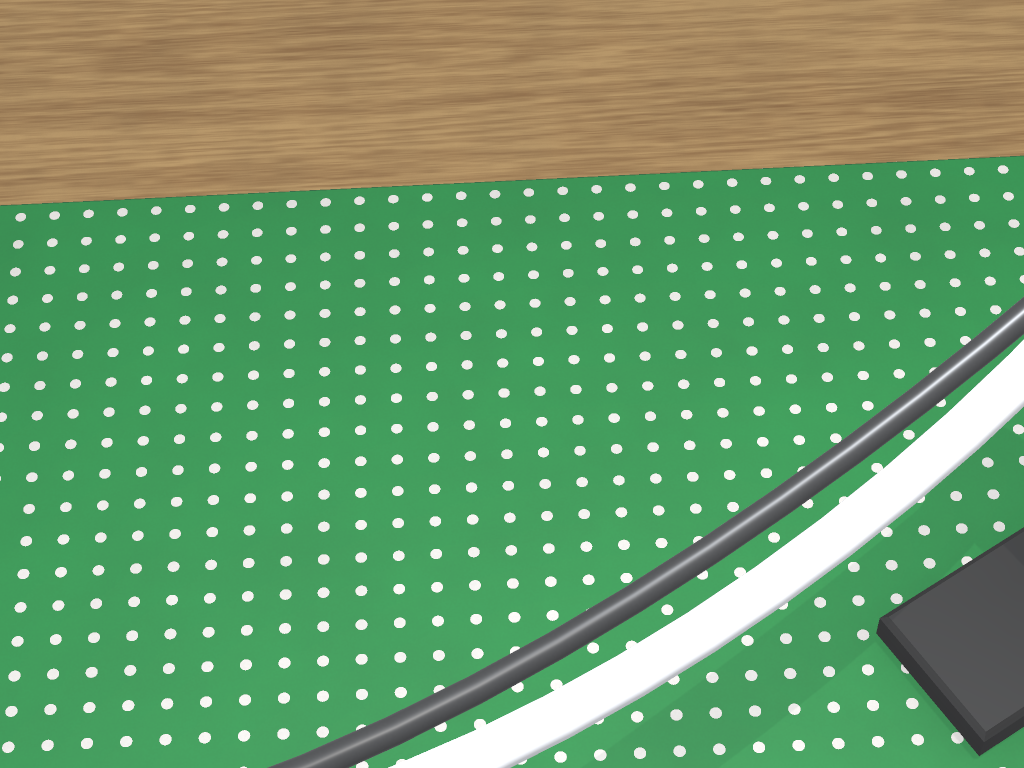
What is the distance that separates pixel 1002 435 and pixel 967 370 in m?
0.254

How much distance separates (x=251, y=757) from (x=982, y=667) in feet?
0.790

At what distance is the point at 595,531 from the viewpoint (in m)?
0.794

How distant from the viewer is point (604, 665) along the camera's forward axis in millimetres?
588

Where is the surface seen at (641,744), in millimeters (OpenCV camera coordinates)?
(42, 118, 750)

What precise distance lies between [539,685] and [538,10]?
1.182m

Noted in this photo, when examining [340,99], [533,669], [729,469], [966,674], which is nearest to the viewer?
[533,669]

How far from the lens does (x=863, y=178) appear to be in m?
0.876

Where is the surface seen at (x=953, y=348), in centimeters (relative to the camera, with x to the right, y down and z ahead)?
(16.1, -1.3, 83.2)

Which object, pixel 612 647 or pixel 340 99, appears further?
pixel 340 99

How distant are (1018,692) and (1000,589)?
3.8 centimetres

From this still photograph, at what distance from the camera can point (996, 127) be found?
1.792m

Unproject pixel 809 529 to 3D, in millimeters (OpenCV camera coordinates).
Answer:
(78, 38, 602)

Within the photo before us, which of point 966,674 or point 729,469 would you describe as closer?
point 966,674

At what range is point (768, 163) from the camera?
1778mm

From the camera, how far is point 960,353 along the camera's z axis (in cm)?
56.7

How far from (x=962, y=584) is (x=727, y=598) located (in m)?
0.192

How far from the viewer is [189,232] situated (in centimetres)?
87.0

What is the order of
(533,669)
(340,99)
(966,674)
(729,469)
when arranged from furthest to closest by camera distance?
(340,99), (729,469), (966,674), (533,669)

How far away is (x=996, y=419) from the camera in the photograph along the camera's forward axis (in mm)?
594

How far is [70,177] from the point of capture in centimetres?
178.9
